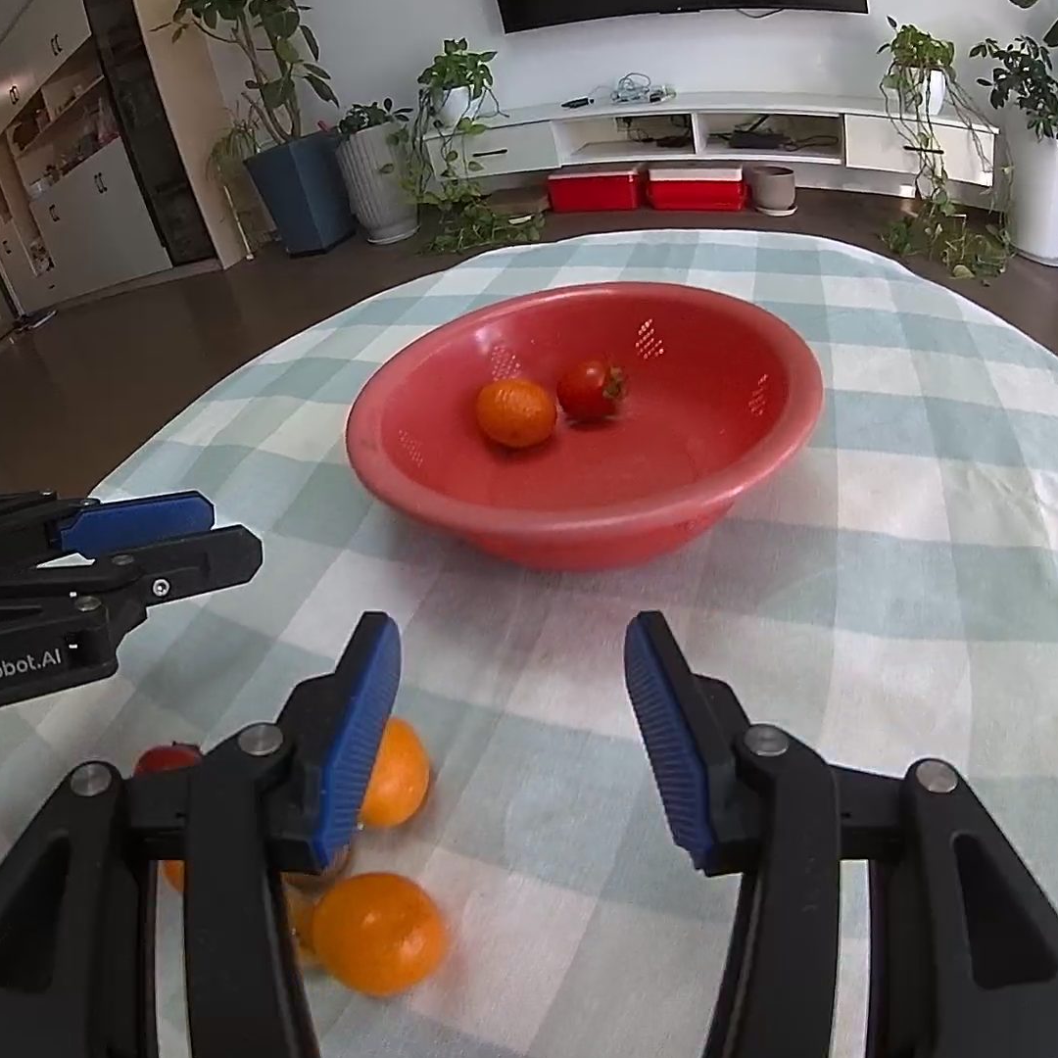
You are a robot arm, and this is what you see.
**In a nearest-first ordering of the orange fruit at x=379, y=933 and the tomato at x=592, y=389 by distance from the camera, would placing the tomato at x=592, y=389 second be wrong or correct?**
correct

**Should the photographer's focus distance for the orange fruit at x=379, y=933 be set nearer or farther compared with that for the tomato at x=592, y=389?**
nearer

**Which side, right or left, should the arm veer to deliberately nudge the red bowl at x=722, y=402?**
right

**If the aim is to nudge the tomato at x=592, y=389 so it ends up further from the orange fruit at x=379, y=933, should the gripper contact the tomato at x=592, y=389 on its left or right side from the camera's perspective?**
left

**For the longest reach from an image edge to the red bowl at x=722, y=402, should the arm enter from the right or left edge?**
left

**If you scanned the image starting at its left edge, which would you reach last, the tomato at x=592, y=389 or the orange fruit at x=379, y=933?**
the tomato

